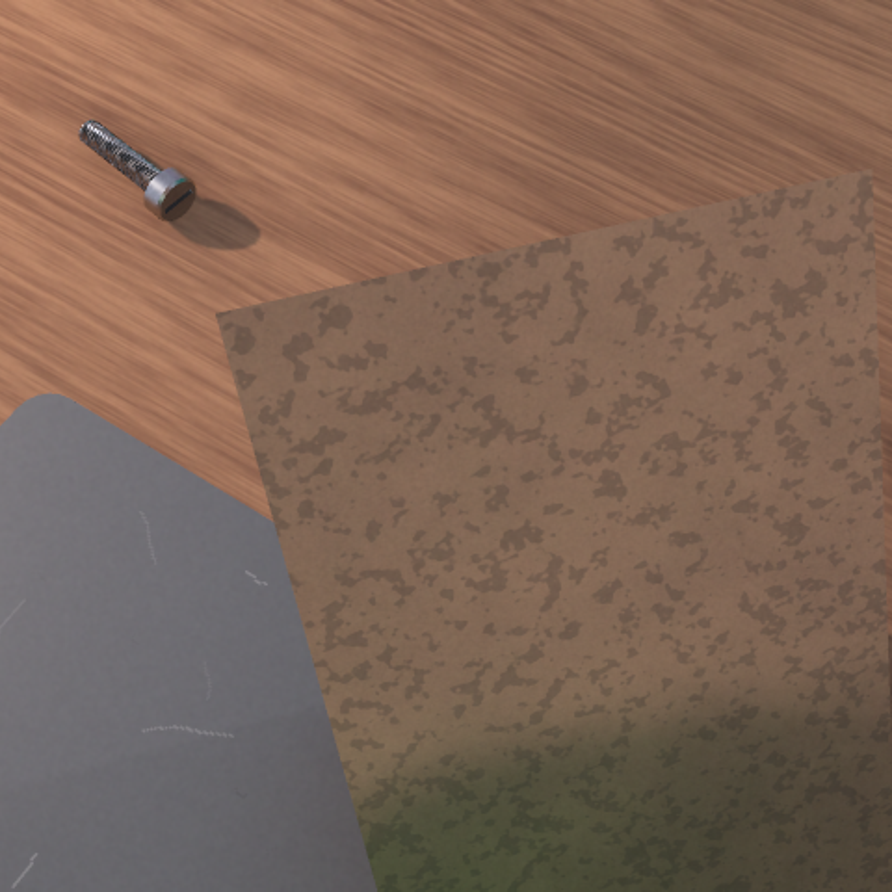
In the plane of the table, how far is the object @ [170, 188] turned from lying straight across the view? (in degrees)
44
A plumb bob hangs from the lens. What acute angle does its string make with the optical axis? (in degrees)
30
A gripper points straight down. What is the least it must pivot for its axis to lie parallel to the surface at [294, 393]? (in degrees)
26
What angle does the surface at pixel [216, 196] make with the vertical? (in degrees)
90
